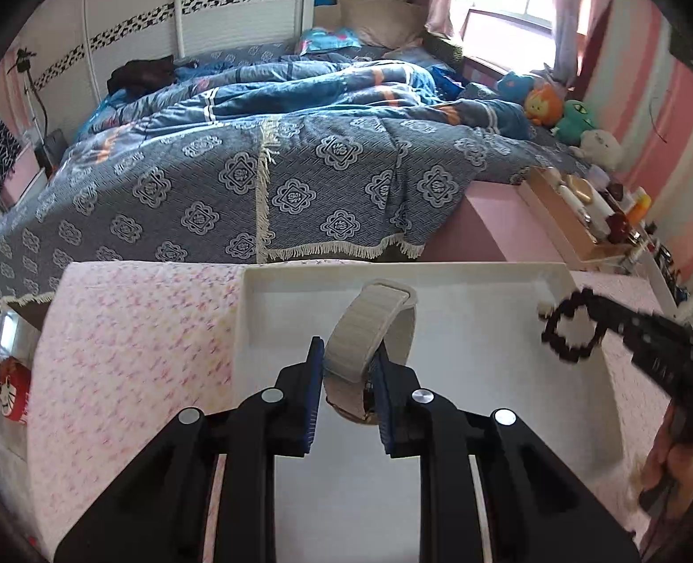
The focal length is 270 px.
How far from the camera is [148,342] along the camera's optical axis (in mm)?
180

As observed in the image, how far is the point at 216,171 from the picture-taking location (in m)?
0.40

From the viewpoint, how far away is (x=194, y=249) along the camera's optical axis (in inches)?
20.13

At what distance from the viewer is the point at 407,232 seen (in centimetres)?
56.2

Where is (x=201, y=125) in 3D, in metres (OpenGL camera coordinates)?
(-0.525, 0.562, -0.773)

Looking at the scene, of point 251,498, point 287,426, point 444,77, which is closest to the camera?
point 251,498

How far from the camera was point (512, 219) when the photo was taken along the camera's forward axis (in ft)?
1.51

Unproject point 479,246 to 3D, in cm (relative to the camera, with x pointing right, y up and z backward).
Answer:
(24.4, 6.3, -46.0)

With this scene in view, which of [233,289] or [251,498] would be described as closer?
[251,498]

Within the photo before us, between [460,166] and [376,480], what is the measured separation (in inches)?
20.55

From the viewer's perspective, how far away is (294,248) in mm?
586

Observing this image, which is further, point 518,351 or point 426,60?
point 426,60

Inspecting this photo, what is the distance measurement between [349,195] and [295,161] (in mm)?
127

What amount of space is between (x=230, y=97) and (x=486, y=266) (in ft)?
3.54

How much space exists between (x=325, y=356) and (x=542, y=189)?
0.59m

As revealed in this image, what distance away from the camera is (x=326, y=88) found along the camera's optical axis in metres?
0.81

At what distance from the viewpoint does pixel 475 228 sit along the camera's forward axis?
46.3 cm
